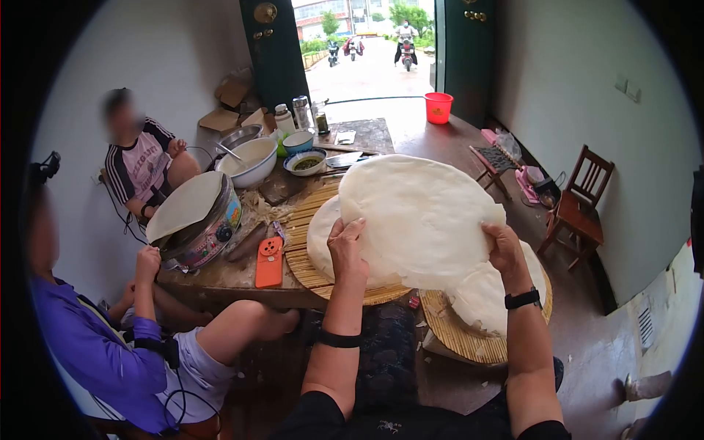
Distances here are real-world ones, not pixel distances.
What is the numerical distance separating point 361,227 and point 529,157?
63.99 inches

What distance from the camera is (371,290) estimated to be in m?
0.50

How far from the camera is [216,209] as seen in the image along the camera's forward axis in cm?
53.8

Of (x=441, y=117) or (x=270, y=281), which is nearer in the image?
(x=270, y=281)

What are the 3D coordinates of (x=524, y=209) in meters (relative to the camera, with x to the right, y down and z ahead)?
(0.979, -0.083, 1.161)

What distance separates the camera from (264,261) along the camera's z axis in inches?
22.50

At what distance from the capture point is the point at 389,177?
0.51m

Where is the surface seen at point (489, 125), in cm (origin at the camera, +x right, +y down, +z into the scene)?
(112.6, -89.8, 173.0)

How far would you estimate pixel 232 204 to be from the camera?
0.62 meters

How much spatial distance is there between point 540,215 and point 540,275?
758 mm

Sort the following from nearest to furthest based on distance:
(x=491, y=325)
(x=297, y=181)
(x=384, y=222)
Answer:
(x=384, y=222)
(x=491, y=325)
(x=297, y=181)

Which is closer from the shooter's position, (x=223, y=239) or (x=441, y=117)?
(x=223, y=239)

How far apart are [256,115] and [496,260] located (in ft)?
7.41

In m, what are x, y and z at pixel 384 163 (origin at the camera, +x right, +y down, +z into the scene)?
(0.039, -0.143, 0.530)

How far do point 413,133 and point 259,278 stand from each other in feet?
6.08

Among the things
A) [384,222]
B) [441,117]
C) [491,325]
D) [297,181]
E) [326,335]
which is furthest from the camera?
[441,117]

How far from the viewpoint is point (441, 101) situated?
179.1 centimetres

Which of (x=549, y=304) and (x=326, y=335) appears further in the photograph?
(x=549, y=304)

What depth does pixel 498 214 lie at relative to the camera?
42.8 centimetres

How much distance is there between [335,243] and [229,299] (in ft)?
1.90

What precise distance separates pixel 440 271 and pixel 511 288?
0.14 m

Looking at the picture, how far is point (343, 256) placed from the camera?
0.35m

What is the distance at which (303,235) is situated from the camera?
2.030 feet
